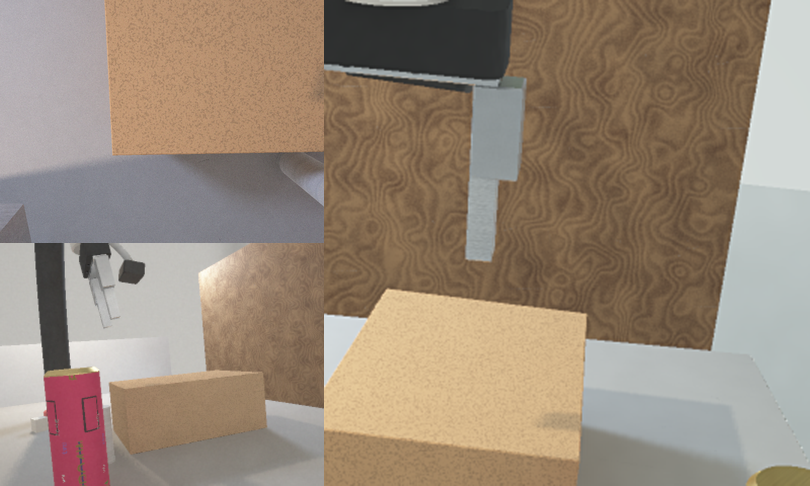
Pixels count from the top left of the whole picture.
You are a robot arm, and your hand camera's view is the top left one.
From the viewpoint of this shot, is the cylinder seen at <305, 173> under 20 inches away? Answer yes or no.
Yes.
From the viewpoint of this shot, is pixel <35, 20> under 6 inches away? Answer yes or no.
No.
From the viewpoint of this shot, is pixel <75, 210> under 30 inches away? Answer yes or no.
Yes.
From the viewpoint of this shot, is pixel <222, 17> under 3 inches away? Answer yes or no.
No.
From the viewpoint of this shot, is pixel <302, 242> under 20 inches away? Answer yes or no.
Yes.
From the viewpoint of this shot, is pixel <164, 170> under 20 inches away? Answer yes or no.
Yes.
